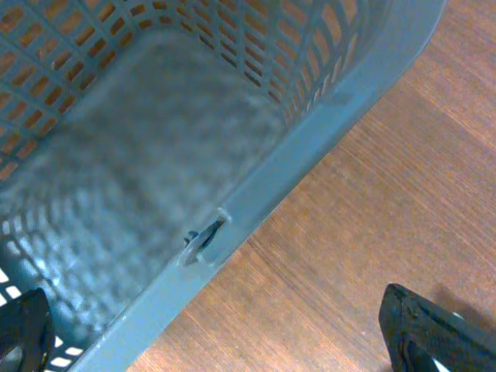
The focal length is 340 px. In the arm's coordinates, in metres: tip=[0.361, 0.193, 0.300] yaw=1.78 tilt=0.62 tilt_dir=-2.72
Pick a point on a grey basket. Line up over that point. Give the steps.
Grey basket: at (4, 67)
Spot straight below the gripper: (256, 254)
Error right in the image ≈ -0.231 m
Error up in the image ≈ 0.179 m
Image right, in the arm's axes = (cos(yaw), sin(yaw)) = (cos(1.78), sin(1.78)) = (-0.208, 0.978)
Image up, in the arm's axes = (-sin(yaw), cos(yaw)) = (-0.978, -0.208)
Move = error right × image right + error up × image up = -0.231 × (-0.208, 0.978) + 0.179 × (-0.978, -0.208) = (-0.127, -0.263) m
Goal = tip + move = (0.361, 0.193) + (-0.127, -0.263) = (0.234, -0.070) m
Distance to move = √((-0.127)² + (-0.263)²) = 0.292 m
Already lined up (within 0.02 m)? 0.292 ≥ 0.02, so no
